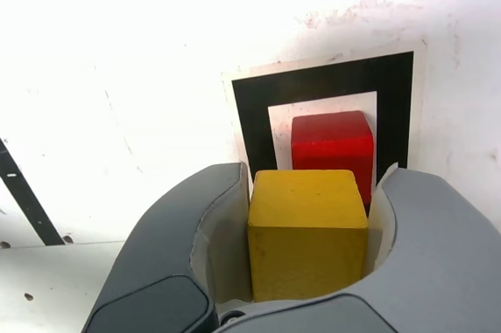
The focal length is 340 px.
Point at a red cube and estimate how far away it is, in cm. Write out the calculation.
Pixel: (331, 141)
Edges: (292, 157), (372, 157)
Span in pixels = 372 - 292 = 80 px
Physical span ~ 3.7 cm
Distance = focal length * physical span / span in pixels = 340 * 3.7 / 80 = 15.7 cm
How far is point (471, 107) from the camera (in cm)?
18.5
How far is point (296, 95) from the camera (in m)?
0.194
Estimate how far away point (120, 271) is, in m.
0.077
